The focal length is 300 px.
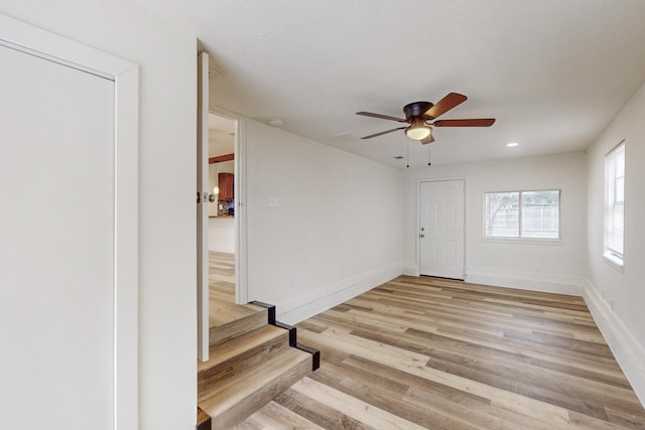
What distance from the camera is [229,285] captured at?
12.4 feet

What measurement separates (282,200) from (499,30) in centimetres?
261

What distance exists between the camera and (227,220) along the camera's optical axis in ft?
22.3

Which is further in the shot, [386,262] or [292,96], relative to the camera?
[386,262]

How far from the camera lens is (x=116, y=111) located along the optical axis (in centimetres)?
145

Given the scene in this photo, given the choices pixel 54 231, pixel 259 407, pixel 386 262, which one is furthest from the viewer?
pixel 386 262

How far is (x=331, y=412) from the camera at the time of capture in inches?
83.9

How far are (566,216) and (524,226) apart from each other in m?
0.64

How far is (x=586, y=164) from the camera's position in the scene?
4910 mm

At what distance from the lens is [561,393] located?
2324 mm

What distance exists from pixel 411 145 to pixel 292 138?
1828mm

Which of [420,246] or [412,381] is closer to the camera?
[412,381]

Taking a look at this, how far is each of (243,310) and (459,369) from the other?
2.08 metres

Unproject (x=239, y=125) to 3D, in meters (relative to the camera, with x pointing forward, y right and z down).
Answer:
(3.14, -0.88, -0.95)

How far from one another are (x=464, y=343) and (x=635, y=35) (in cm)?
285

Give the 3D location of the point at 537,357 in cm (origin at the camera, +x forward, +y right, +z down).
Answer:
(289, 209, 139)

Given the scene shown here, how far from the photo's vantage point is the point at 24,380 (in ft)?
3.99

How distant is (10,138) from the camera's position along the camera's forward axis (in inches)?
46.2

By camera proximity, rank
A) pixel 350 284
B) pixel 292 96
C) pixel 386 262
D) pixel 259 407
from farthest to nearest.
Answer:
1. pixel 386 262
2. pixel 350 284
3. pixel 292 96
4. pixel 259 407

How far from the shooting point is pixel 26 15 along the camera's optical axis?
3.94 feet

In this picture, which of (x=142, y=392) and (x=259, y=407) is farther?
(x=259, y=407)

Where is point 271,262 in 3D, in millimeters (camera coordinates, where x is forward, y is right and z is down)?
(3479, -594, 553)

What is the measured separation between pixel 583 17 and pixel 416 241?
531cm
